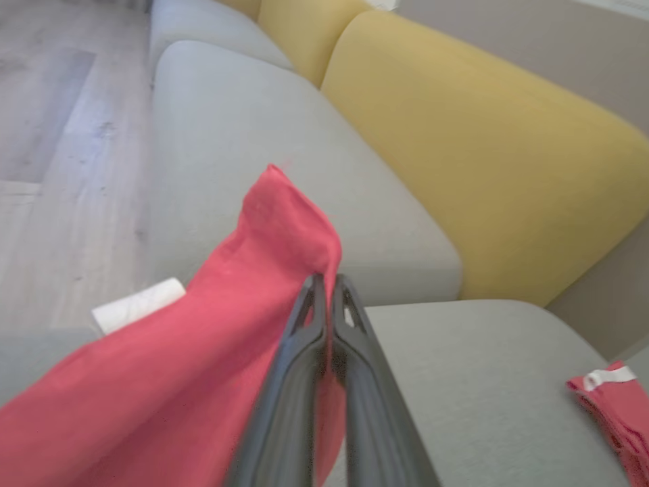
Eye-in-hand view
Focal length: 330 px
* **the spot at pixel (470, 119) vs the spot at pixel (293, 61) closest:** spot at pixel (470, 119)
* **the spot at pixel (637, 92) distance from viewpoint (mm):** 735
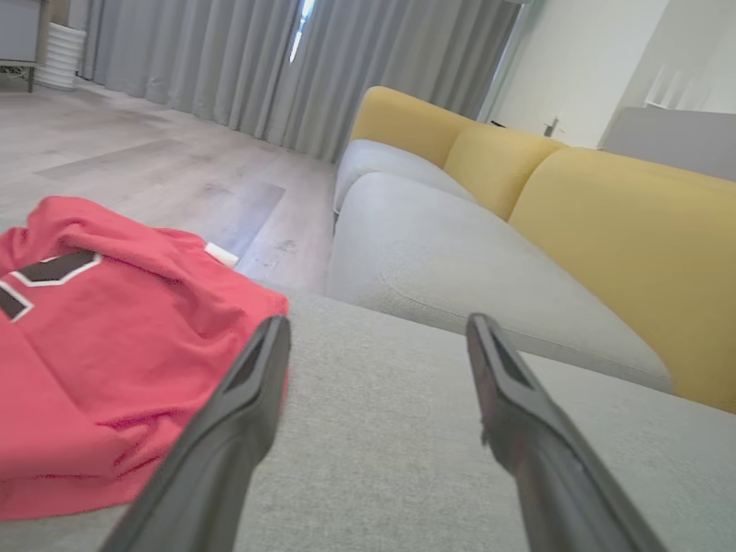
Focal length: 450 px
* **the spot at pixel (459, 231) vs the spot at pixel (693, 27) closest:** spot at pixel (459, 231)
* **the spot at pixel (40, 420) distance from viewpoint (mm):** 180
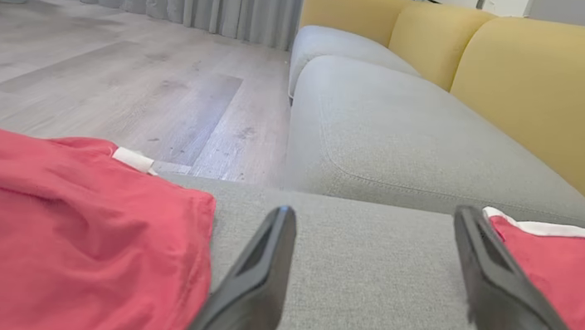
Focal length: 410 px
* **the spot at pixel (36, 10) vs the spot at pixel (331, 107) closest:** spot at pixel (331, 107)
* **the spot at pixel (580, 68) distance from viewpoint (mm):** 867
